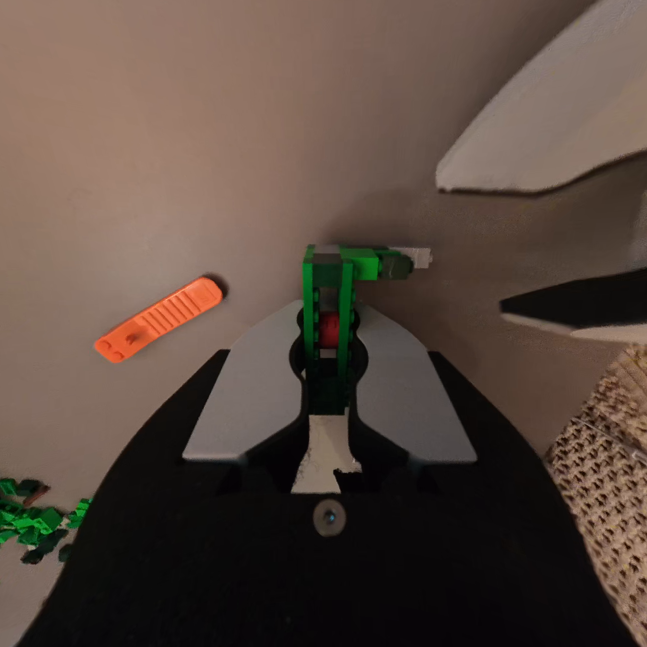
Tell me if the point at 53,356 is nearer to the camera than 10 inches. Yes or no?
Yes
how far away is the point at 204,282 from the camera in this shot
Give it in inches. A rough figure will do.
5 inches
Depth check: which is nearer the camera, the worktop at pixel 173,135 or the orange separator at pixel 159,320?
The worktop
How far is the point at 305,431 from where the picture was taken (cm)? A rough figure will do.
7 centimeters
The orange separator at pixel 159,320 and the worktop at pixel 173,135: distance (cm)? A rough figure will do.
9 centimeters
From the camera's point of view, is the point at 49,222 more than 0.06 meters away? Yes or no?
Yes
